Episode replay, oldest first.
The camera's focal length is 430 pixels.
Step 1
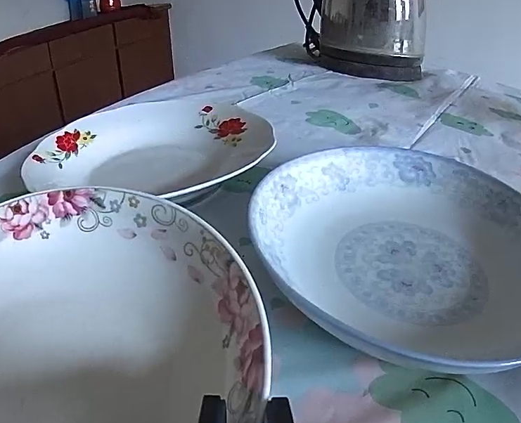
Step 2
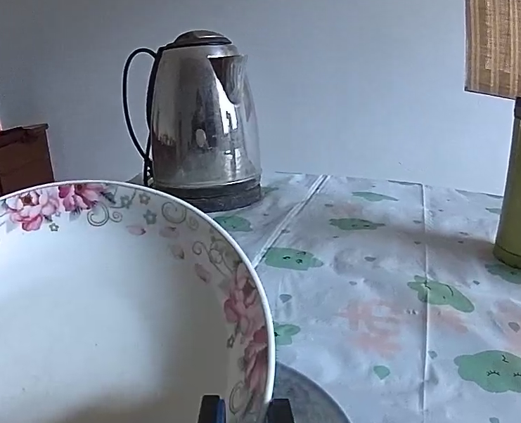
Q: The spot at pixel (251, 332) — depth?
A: 5.3 inches.
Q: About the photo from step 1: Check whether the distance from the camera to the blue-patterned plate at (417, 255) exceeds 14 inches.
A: No.
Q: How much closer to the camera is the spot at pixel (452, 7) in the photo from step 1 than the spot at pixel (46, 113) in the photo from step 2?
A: 28.5 inches.
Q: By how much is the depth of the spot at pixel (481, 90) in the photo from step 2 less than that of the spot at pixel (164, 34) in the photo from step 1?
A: 30.3 inches.
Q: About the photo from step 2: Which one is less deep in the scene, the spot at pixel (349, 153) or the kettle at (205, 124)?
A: The kettle at (205, 124).
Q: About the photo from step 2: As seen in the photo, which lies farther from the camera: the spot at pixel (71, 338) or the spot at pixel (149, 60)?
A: The spot at pixel (149, 60).
